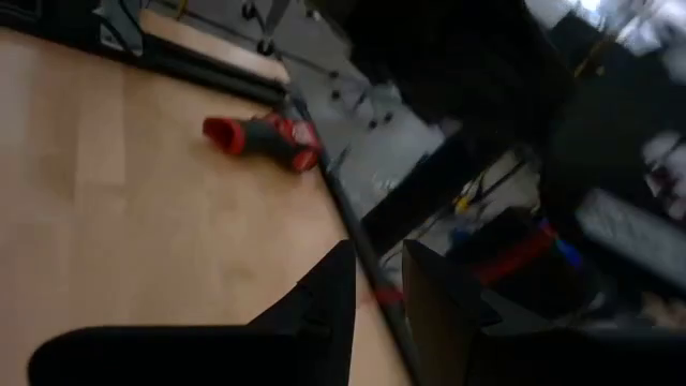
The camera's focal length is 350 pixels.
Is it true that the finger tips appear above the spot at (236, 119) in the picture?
no
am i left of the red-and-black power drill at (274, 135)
no
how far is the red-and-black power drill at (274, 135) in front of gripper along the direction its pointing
42.3 centimeters
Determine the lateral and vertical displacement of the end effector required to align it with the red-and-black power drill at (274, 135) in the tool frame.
11.8 centimeters to the left / 4.5 centimeters down
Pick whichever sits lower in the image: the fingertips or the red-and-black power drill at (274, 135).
the fingertips
